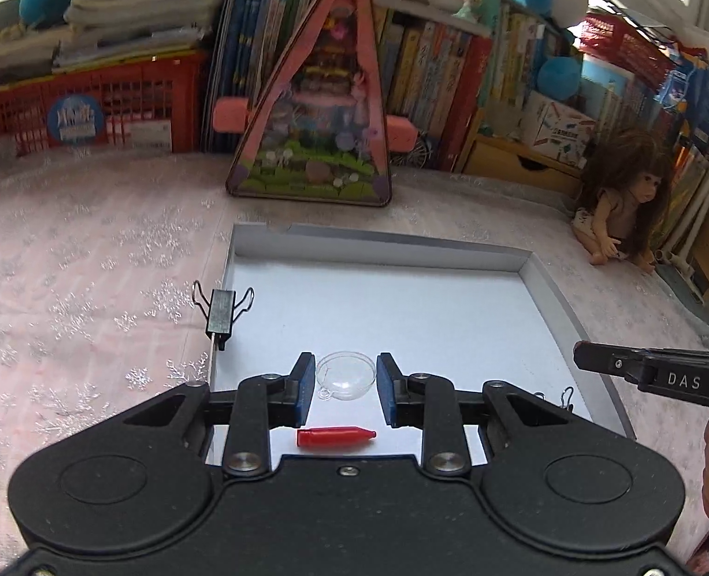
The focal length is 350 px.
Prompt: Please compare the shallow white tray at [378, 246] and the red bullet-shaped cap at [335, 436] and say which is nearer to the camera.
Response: That would be the red bullet-shaped cap.

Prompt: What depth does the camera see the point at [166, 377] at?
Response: About 19.2 cm.

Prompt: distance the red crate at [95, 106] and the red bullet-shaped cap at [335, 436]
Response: Estimated: 47.7 cm.

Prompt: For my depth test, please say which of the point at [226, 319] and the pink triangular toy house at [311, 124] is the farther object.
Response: That would be the pink triangular toy house at [311, 124].

